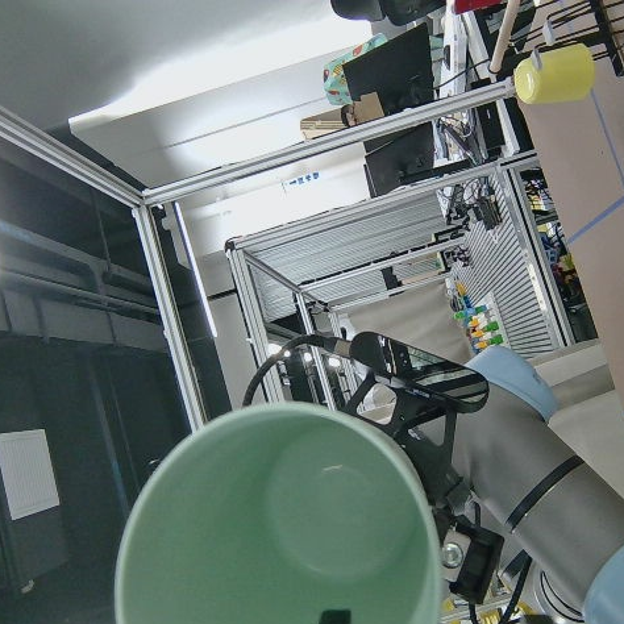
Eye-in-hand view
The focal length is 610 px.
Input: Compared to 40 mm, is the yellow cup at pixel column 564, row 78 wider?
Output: Yep.
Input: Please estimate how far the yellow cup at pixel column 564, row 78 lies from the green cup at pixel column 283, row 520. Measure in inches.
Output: 29 in.
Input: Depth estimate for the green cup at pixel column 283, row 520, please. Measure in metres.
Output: 0.24 m.
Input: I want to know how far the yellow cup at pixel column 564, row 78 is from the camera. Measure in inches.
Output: 31 in.
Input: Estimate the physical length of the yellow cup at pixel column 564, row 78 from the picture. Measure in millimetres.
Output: 102 mm.
